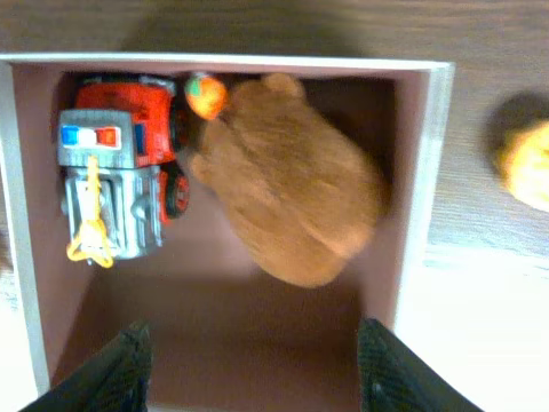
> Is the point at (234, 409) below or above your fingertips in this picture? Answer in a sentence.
The point at (234, 409) appears below the fingertips in the picture.
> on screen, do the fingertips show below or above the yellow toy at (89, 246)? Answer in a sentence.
In the 2D image, the fingertips are below the yellow toy at (89, 246).
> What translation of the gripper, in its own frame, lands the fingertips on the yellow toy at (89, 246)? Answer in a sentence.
In the gripper's frame, the offset from the fingertips to the yellow toy at (89, 246) is 83 millimetres left, 31 millimetres down and 97 millimetres forward.
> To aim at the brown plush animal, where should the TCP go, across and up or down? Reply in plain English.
Needs 23 millimetres right and 10 millimetres up to point at the brown plush animal.
